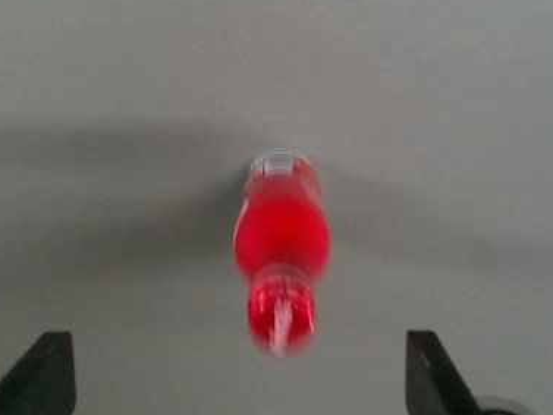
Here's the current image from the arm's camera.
Input: Determine whether the gripper is lined up with the small red coke bottle to a tolerance of 3 centimeters. True or false?
Output: true
Input: Question for the scene: gripper goes 18 centimeters ahead in its facing direction — is the small red coke bottle still beyond it? True or false?
Output: false
